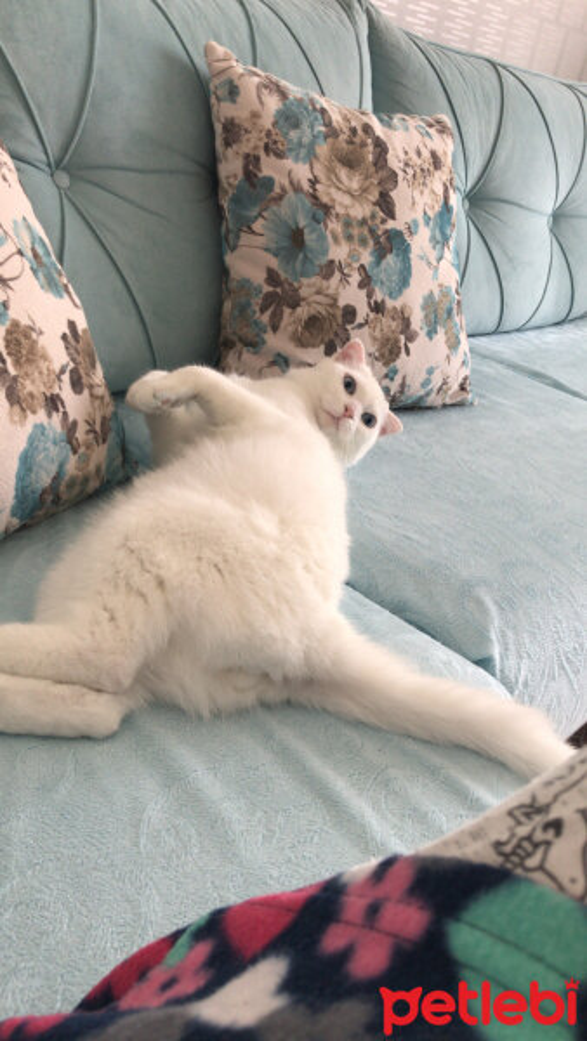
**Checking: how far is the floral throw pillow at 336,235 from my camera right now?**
Around 109.4 cm

